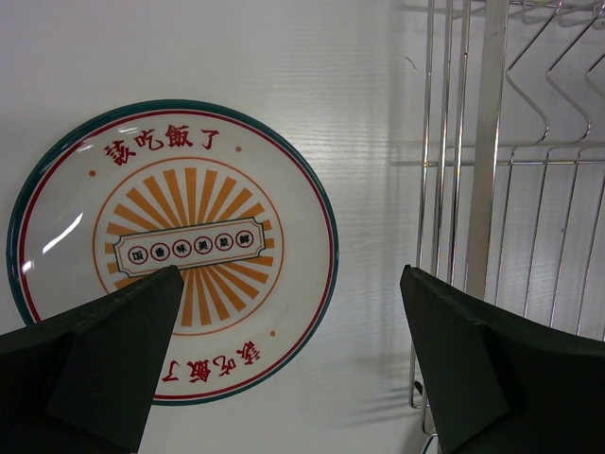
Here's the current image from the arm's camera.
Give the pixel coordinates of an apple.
This photo doesn't show any apple.
